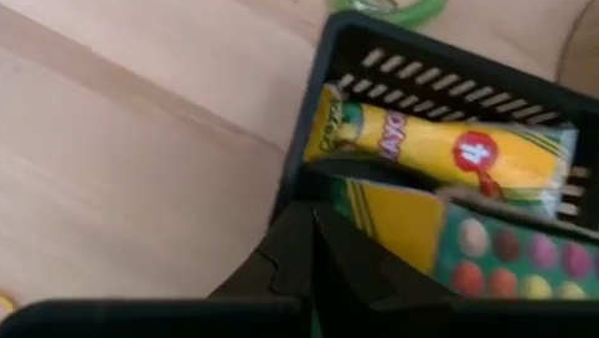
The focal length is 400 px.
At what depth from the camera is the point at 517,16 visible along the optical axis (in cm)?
18.8

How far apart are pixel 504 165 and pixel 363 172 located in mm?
45

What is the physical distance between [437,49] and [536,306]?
9.4 centimetres

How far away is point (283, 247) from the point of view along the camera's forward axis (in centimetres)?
7.7

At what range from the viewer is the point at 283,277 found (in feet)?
0.217

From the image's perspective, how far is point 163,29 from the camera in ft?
0.510

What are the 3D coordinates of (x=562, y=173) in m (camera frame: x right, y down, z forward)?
(0.087, 0.001, 0.139)

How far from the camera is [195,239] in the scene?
6.46 inches

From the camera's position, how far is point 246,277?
65 millimetres

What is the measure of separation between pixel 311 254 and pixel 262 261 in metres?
0.010

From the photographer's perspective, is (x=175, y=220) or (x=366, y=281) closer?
(x=366, y=281)

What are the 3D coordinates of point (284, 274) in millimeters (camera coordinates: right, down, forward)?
(-3, 17, 67)

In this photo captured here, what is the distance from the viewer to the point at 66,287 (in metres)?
0.155

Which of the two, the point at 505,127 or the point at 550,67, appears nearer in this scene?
the point at 505,127

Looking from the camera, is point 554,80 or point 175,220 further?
point 554,80

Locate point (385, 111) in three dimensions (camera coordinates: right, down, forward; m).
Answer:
(0.029, -0.020, 0.140)

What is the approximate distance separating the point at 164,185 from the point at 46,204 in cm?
4.6

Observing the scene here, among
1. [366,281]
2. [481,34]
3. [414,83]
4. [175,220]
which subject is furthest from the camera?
[481,34]

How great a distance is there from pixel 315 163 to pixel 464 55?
0.055m

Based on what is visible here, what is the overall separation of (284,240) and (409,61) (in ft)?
0.239

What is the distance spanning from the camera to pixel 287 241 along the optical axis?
0.080m

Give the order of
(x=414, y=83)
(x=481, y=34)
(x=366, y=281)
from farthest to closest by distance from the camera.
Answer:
(x=481, y=34) > (x=414, y=83) > (x=366, y=281)

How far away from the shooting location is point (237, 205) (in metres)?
0.167
